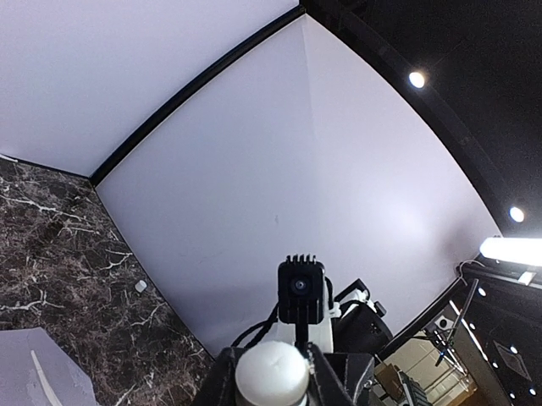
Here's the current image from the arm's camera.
**How far off is the point at (155, 149) from the point at (478, 21)?
Options: 1.238 metres | 0.582 metres | 2.632 metres | 5.597 metres**
2.632 metres

**By what amount is the point at (478, 21) deeper than the point at (113, 277)?
Options: 1.786 metres | 0.994 metres | 0.553 metres | 0.308 metres**
0.994 metres

**Depth estimate for the point at (500, 181), please.
Options: 3.824 metres | 2.020 metres**
2.020 metres

**Find the depth of the point at (300, 169).
Options: 2.599 metres | 4.607 metres | 0.827 metres | 1.466 metres**
0.827 metres

**What's the camera depth reading for the point at (486, 242)?
Options: 0.597 metres | 4.372 metres | 2.251 metres | 1.159 metres**
0.597 metres

**In this picture, how far from the camera is the point at (155, 149)?
Options: 0.267 metres | 0.900 metres | 0.490 metres**
0.900 metres

